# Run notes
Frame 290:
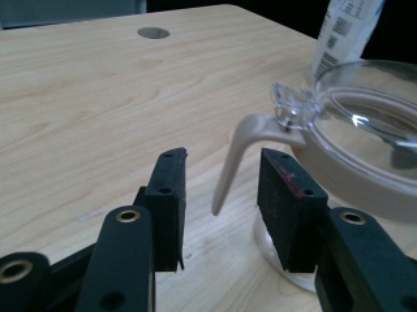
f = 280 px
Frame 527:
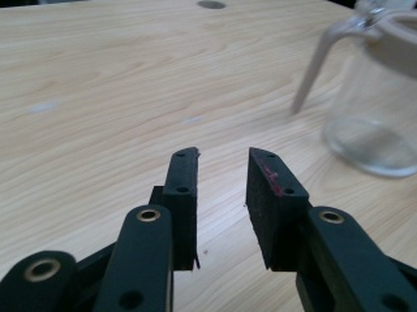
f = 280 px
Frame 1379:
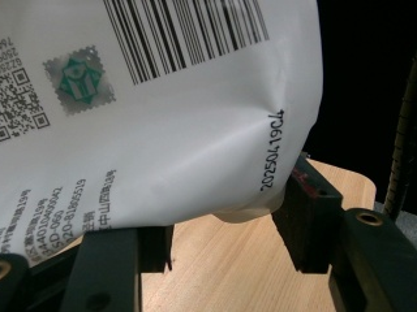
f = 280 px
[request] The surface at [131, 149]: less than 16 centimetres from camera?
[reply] Yes
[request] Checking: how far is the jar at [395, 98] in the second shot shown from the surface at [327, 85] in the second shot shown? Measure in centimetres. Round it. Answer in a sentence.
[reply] Between the jar at [395, 98] in the second shot shown and the surface at [327, 85] in the second shot shown, the distance is 14 centimetres.
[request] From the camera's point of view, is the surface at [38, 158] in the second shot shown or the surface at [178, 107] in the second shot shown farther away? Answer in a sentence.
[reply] Between the surface at [178, 107] in the second shot shown and the surface at [38, 158] in the second shot shown, the one lying at greater depth is the surface at [178, 107] in the second shot shown.
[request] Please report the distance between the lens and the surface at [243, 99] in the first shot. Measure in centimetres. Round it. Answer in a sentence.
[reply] The distance from the camera to the surface at [243, 99] in the first shot is 32 centimetres.
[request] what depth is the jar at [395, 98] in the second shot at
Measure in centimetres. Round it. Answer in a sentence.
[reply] The jar at [395, 98] in the second shot appears at a camera distance of 18 centimetres.
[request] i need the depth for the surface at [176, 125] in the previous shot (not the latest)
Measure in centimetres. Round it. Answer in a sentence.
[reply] The surface at [176, 125] in the previous shot (not the latest) appears at a camera distance of 23 centimetres.
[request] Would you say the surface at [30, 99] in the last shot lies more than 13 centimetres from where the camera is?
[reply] No
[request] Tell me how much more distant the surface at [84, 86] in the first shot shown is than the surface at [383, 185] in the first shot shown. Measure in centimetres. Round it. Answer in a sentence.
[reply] The extra depth of the surface at [84, 86] in the first shot shown over the surface at [383, 185] in the first shot shown is 19 centimetres.
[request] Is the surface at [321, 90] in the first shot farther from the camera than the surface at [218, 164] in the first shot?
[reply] No
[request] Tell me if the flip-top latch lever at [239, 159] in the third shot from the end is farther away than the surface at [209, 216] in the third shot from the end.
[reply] No
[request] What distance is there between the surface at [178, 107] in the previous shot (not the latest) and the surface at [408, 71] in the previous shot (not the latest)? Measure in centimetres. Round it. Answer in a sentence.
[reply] The actual distance between the surface at [178, 107] in the previous shot (not the latest) and the surface at [408, 71] in the previous shot (not the latest) is close to 17 centimetres.
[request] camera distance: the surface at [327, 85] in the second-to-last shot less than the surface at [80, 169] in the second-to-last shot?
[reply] No
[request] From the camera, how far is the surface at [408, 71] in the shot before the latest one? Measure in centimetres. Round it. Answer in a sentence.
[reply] Relative to the camera, the surface at [408, 71] in the shot before the latest one sits at a depth of 17 centimetres.
